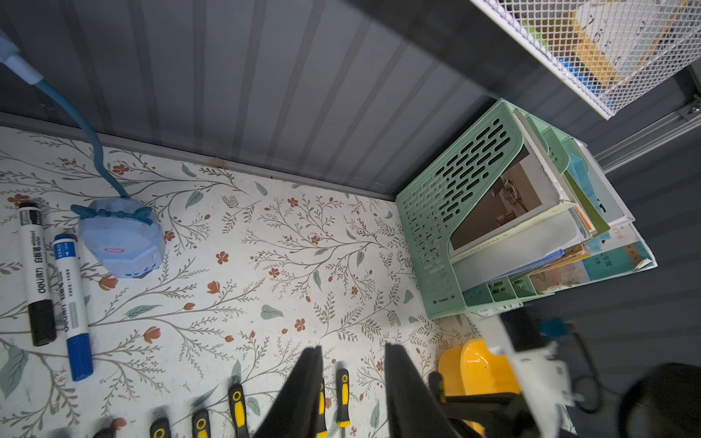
The side of the gripper that the green organiser at x=439, y=198 is on is the right.
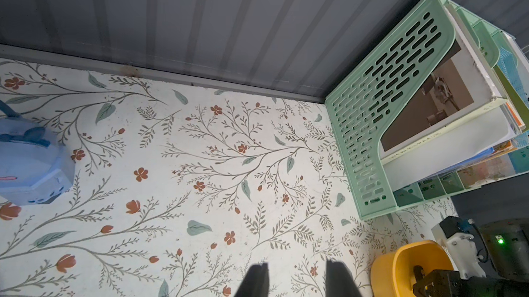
The side of the gripper that the green organiser at x=364, y=104 is on is the right.
